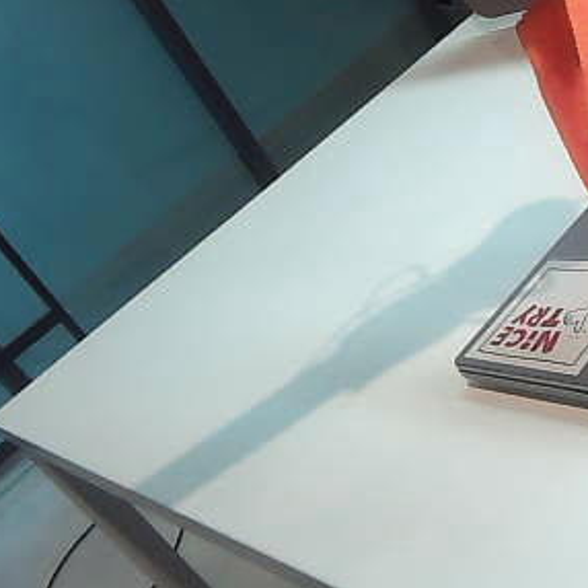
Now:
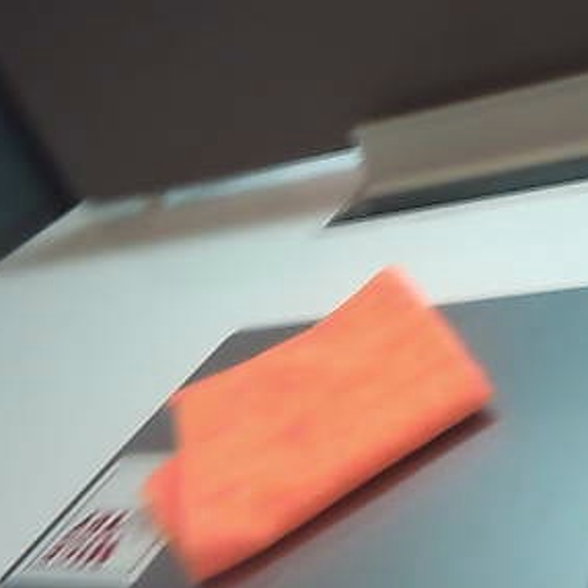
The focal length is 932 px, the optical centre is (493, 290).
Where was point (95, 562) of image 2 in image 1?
[541, 350]
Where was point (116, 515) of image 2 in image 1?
[551, 311]
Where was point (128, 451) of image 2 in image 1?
[553, 256]
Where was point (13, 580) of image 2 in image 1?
[469, 360]
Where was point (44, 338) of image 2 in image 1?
[454, 144]
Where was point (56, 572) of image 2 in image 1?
[506, 358]
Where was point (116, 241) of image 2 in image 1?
[507, 51]
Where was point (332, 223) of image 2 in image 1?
out of view
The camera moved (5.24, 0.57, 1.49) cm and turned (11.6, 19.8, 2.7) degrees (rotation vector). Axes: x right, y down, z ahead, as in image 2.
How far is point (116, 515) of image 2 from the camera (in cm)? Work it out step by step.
In image 1: (551, 311)
Lens distortion: small
With the camera's turn undone = (551, 311) rotated by (-11.6, -19.8, -2.7) degrees = (223, 515)
Parallax in x = 223 - 116 = 107 px
Pixels from centre = 223 - 493 = -270 px
Depth = (focal length * move right - pixels from centre * move ahead) / parallax = (932 * 5.24 - (-270) * 1.49) / 107 = (4883.68 - (-402.3)) / 107 = 5285.98 / 107 = 49.4 cm
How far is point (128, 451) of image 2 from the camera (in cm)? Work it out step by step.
In image 1: (553, 256)
Lens distortion: small
With the camera's turn undone = (553, 256) rotated by (-11.6, -19.8, -2.7) degrees = (224, 455)
Parallax in x = 224 - 128 = 96 px
Pixels from centre = 224 - 493 = -269 px
Depth = (focal length * move right - pixels from centre * move ahead) / parallax = (932 * 5.24 - (-269) * 1.49) / 96 = (4883.68 - (-400.81)) / 96 = 5284.49 / 96 = 55.0 cm
